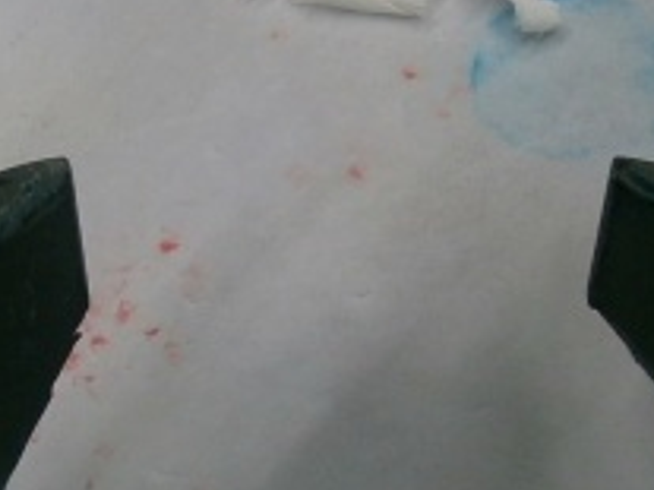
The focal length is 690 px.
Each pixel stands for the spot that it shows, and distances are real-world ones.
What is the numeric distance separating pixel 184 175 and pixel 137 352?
4.5 cm

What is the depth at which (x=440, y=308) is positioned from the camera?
0.431ft

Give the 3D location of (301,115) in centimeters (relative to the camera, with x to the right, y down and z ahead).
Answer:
(-0.6, -3.1, 16.5)

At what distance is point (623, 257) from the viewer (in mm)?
96

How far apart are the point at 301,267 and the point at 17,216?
6.9 cm

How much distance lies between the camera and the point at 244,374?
13.5 centimetres

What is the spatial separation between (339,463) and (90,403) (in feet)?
0.181

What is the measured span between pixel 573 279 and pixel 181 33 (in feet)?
0.417

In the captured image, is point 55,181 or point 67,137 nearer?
point 55,181

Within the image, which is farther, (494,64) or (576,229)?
(494,64)

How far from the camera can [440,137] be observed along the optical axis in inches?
5.96

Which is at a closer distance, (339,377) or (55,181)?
(55,181)

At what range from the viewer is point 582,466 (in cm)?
11.2

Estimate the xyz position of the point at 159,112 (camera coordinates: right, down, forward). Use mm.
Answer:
(-44, -35, 179)

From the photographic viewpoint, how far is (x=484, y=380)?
122 mm

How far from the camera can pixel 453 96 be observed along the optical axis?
0.511ft

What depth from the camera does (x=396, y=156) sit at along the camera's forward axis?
0.498 ft

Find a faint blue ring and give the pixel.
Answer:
(582,67)
